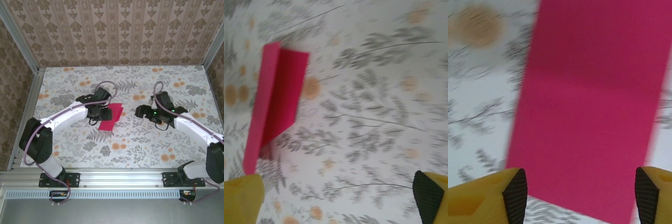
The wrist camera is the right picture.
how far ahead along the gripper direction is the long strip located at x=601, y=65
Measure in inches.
3.6 in
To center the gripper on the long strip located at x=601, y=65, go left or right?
right
